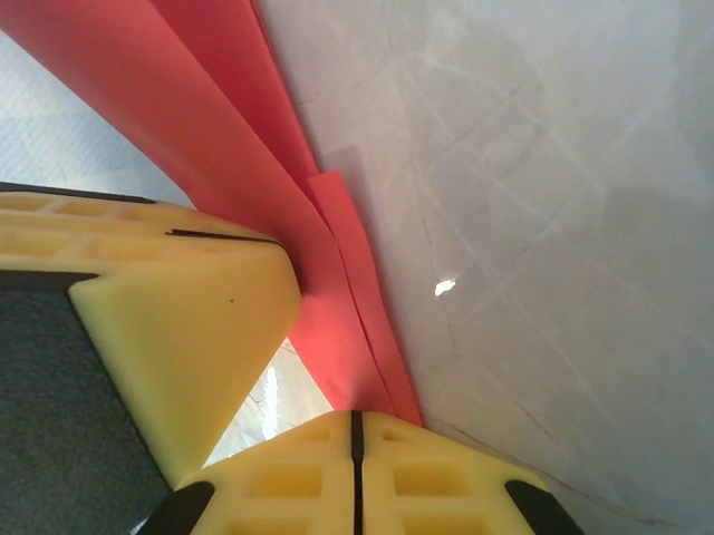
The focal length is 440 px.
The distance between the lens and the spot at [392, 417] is 8.4 centimeters.
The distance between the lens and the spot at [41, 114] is 15.8 centimeters.
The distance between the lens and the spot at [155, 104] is 9.3 centimeters.
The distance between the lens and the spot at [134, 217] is 8.8 centimeters.
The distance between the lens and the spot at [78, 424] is 5.6 centimeters.
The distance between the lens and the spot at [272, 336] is 7.9 centimeters.
